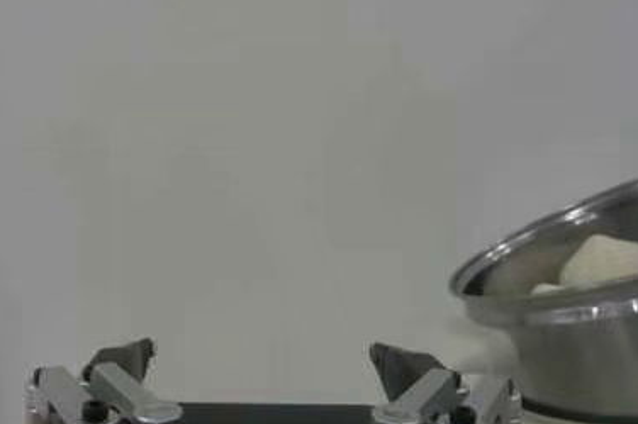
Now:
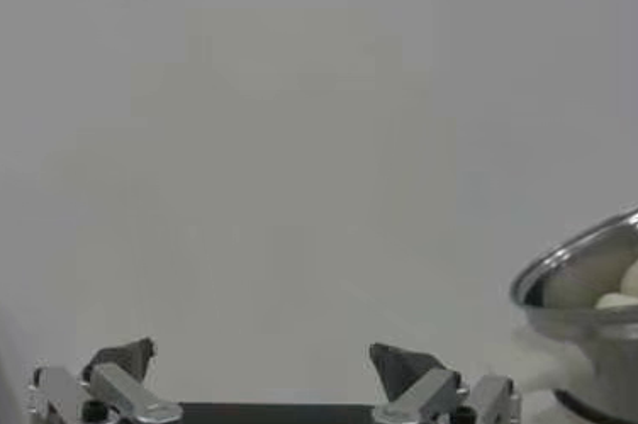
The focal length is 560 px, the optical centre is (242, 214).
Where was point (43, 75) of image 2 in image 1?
[4, 61]
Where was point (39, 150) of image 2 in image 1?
out of view
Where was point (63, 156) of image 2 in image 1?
[23, 144]
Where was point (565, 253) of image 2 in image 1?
[507, 247]
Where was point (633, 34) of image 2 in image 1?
[583, 38]
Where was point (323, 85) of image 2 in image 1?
[284, 79]
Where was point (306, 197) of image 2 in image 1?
[265, 190]
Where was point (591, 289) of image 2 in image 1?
[528, 279]
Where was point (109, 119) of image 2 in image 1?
[71, 107]
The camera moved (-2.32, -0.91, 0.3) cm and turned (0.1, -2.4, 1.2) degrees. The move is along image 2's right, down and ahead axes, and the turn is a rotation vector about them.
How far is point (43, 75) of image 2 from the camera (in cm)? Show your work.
In image 1: (4, 61)
Lens distortion: small
Without the rotation = (4, 61) rotated by (-0.1, 2.4, -1.2) degrees = (28, 69)
Disparity in x = 28 - 43 = -15 px
Pixels from centre = 28 - 242 = -214 px
Depth = (focal length × move right - pixels from centre × move ahead) / disparity = (560 × (-2.32) - (-214) × 0.3) / (-15) = (-1299.2 - (-64.2)) / (-15) = -1235 / (-15) = 82.3 cm
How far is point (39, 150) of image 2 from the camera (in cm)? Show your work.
In image 1: out of view, so can't triangulate
Depth by eye ≈ 82.5 cm
